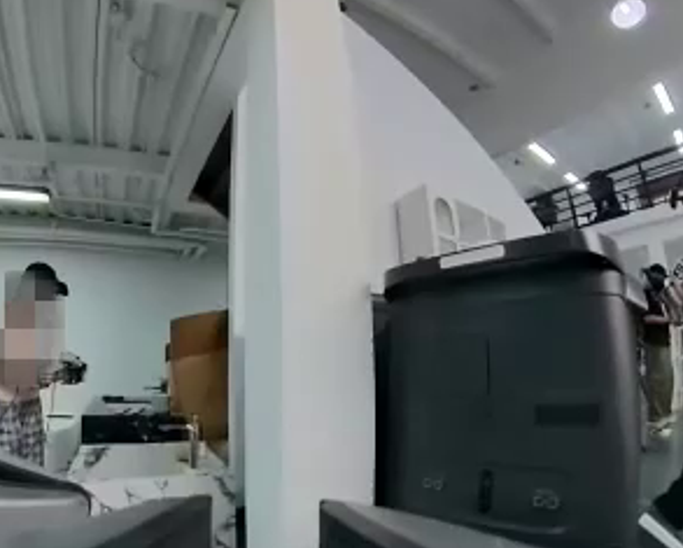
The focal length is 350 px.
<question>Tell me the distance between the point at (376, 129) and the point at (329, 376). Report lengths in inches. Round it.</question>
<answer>Roughly 84 in.</answer>
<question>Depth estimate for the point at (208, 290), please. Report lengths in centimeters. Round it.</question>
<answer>About 382 cm from the camera.</answer>
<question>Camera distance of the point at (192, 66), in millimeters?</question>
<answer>It's 1937 mm away.</answer>
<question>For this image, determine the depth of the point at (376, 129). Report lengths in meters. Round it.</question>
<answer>Looks like 2.46 m.</answer>
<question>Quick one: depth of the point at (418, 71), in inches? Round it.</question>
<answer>The depth is 190 in.</answer>
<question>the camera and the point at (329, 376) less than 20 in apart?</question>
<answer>Nope</answer>
